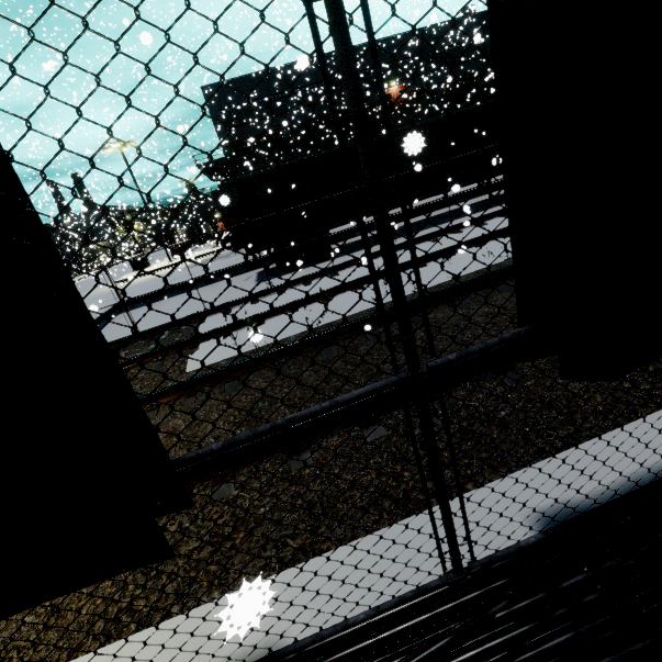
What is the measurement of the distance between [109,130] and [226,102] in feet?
142

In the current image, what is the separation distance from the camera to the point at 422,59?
3875 centimetres

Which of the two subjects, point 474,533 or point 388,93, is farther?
point 388,93

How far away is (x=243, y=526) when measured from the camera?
2.90 metres

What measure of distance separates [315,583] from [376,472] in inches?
36.9

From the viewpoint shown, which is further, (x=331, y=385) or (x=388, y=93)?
(x=388, y=93)

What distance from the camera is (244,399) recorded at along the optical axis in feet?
15.6

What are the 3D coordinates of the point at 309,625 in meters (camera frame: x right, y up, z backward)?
(-0.13, -1.64, -2.00)

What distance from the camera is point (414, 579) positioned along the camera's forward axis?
229 cm

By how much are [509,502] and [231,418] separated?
122 inches

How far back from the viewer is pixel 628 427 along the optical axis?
2.88 metres

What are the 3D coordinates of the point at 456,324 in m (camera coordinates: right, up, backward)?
(1.77, 0.09, -5.04)

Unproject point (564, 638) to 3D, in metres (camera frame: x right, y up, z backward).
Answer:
(1.09, -1.44, -1.71)

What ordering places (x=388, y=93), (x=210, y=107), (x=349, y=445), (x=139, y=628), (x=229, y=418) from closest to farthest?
(x=139, y=628)
(x=349, y=445)
(x=229, y=418)
(x=210, y=107)
(x=388, y=93)

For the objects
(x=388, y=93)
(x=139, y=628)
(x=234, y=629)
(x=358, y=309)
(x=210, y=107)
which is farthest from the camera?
(x=388, y=93)

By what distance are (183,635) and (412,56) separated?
163ft

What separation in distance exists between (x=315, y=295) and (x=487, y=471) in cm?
545

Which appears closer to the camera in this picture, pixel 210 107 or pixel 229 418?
pixel 229 418

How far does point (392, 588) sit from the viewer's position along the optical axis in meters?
2.26

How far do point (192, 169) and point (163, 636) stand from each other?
10866mm

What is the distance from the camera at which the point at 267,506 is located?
9.87ft

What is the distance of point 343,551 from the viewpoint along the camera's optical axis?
2566mm

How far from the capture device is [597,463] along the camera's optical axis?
2.67m
